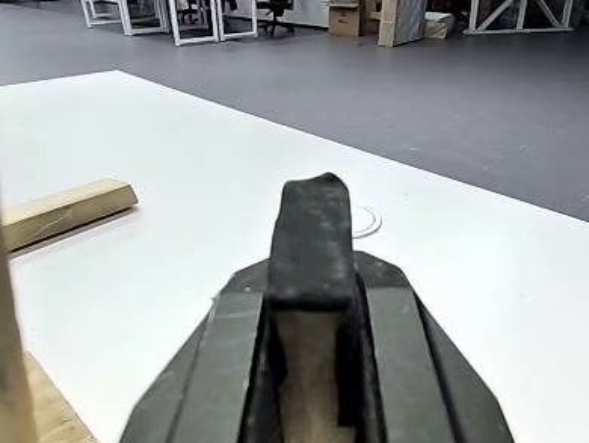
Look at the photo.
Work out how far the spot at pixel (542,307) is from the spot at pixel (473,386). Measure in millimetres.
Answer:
Approx. 239 mm
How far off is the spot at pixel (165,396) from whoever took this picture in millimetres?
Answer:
Approx. 61 mm
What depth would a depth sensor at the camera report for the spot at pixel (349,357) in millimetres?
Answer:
Approx. 70 mm
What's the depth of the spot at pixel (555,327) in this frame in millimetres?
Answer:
Approx. 250 mm
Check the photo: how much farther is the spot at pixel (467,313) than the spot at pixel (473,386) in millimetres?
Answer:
Approx. 201 mm
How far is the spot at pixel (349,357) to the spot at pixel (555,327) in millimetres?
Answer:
Approx. 229 mm
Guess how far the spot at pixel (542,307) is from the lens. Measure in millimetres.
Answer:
Approx. 264 mm
